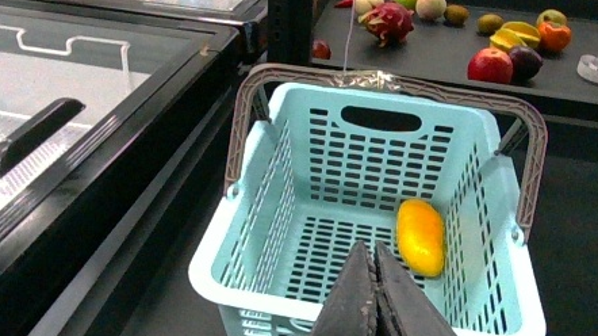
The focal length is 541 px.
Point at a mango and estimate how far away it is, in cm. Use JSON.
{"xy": [421, 236], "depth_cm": 69.9}
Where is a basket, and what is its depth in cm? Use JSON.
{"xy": [482, 296], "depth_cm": 52.0}
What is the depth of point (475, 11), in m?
1.65
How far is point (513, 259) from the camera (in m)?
0.47
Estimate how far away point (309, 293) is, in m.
0.67
